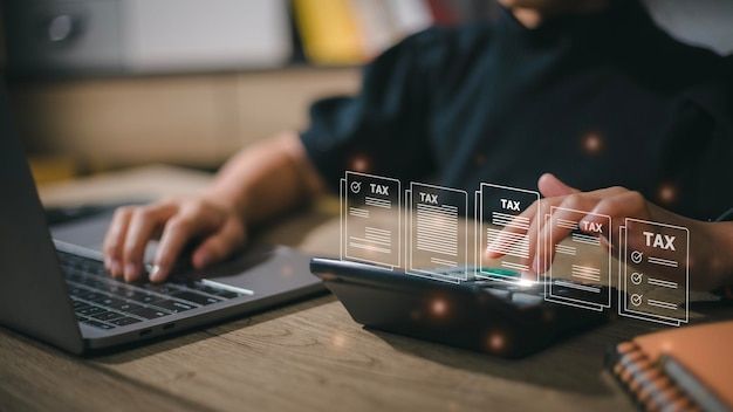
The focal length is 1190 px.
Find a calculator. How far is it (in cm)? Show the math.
Pixel: (456, 309)
Edge pixels: (310, 269), (605, 321)
Size in pixels = √((605 − 310)² + (321 − 269)²) = 300 px
Physical size ≈ 16.5 cm
Depth = focal length × physical size ÷ size in pixels = 1190 × 16.5 ÷ 300 = 65.5 cm
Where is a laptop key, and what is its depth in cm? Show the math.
Pixel: (196, 297)
Edge pixels: (173, 294), (220, 301)
Size in pixels = √((220 − 173)² + (301 − 294)²) = 48 px
Physical size ≈ 3.0 cm
Depth = focal length × physical size ÷ size in pixels = 1190 × 3.0 ÷ 48 = 74.4 cm
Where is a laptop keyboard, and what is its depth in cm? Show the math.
Pixel: (127, 296)
Edge pixels: (68, 287), (237, 296)
Size in pixels = √((237 − 68)² + (296 − 287)²) = 169 px
Physical size ≈ 10.8 cm
Depth = focal length × physical size ÷ size in pixels = 1190 × 10.8 ÷ 169 = 76.0 cm
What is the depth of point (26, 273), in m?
0.69
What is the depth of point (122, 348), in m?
0.68
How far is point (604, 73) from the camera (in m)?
0.93
